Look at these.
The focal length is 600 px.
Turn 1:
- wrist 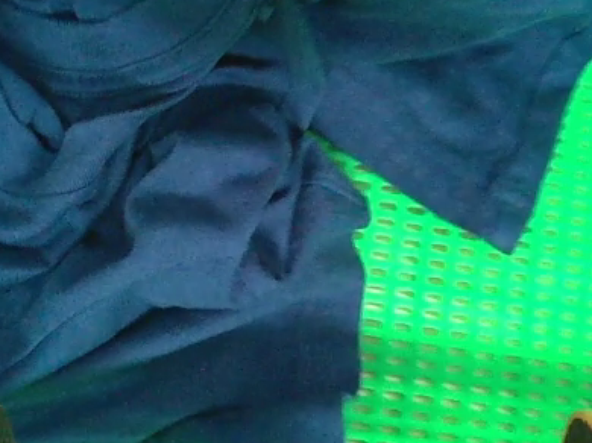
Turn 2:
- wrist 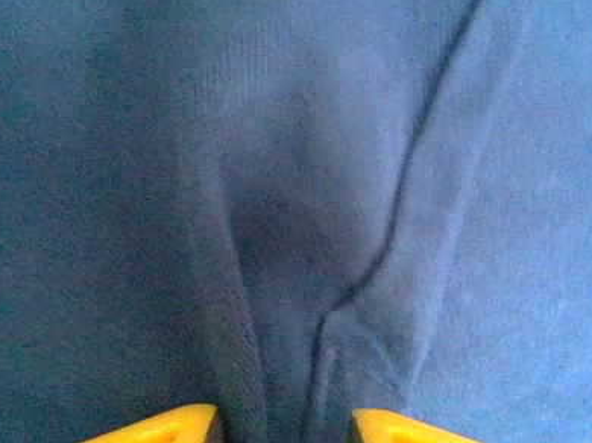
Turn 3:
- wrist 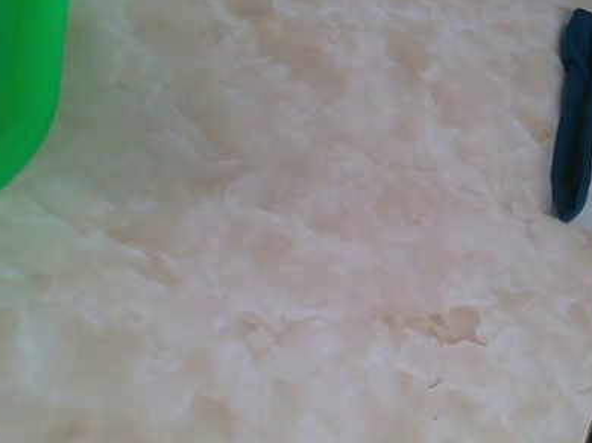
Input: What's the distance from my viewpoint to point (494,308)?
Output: It's roughly 0.425 metres from the lens.
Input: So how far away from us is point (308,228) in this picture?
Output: Depth: 0.397 metres.
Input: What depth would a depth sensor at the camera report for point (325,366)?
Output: Somewhere near 0.368 metres.
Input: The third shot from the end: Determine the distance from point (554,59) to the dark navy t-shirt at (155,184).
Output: ~0.171 metres
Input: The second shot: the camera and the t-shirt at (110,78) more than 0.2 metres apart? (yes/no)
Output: no
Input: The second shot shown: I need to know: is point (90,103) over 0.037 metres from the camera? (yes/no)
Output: yes
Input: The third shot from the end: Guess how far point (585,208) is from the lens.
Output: 0.252 metres.
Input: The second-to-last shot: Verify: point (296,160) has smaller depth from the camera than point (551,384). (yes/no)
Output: yes
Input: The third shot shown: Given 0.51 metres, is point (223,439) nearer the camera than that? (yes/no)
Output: yes
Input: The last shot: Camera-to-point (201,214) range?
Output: About 0.375 metres from the camera.
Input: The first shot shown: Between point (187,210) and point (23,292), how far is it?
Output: I'd say 0.065 metres.
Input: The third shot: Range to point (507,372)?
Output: Around 0.410 metres.
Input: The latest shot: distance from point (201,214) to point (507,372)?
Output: It's about 0.233 metres.
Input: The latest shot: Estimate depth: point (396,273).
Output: That's 0.408 metres.
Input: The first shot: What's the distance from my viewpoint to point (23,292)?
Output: It's roughly 0.198 metres from the lens.
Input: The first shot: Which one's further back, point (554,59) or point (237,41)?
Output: point (554,59)
